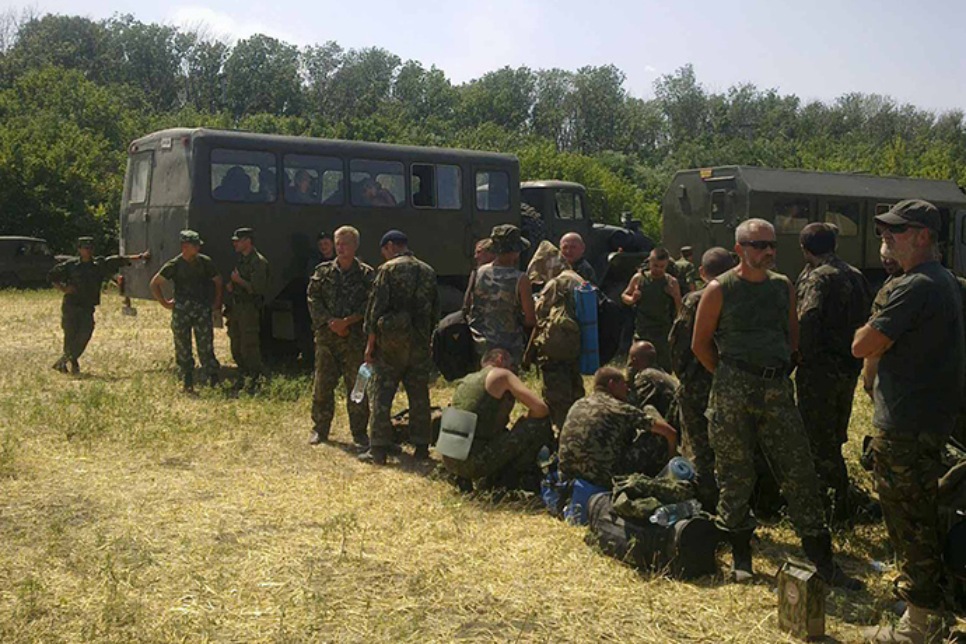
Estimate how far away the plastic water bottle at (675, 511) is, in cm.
514.8
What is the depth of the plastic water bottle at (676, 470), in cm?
567.2
